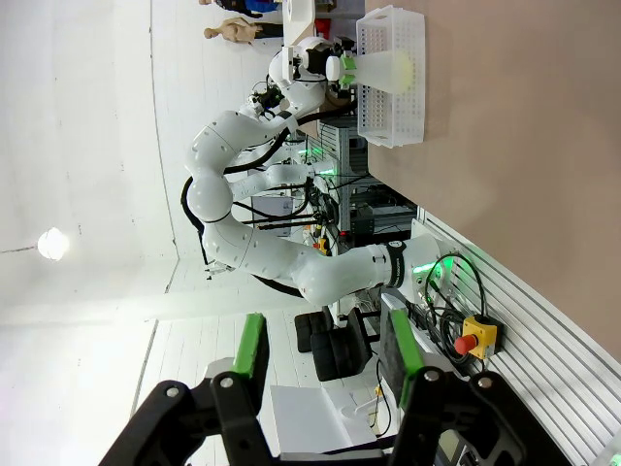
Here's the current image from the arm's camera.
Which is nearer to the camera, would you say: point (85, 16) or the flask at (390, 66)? The nearer one is the flask at (390, 66).
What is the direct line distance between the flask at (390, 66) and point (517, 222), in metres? Close to 0.388 metres.
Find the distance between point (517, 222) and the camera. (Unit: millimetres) Estimated at 434 millimetres.
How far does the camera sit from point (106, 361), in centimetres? It's about 286.5 centimetres away.
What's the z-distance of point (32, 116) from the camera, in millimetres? Roughly 3156 millimetres.
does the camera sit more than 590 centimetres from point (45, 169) no
